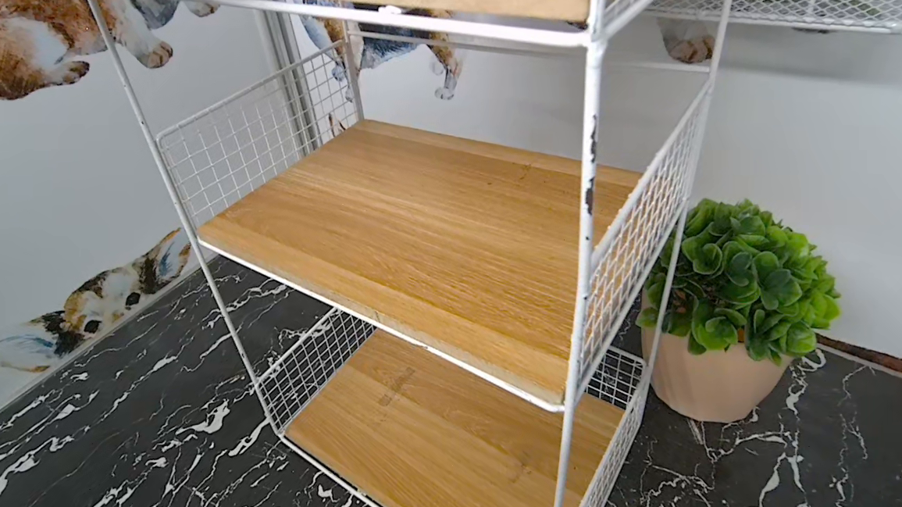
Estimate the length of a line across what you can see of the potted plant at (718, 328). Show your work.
True size ≈ 18.0 cm
Opposite edges: (667, 403), (787, 228)
Size in pixels = √((787 − 667)² + (403 − 228)²) = 212 px
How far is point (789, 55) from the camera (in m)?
0.45
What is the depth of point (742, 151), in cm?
51.5
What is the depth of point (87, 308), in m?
0.74
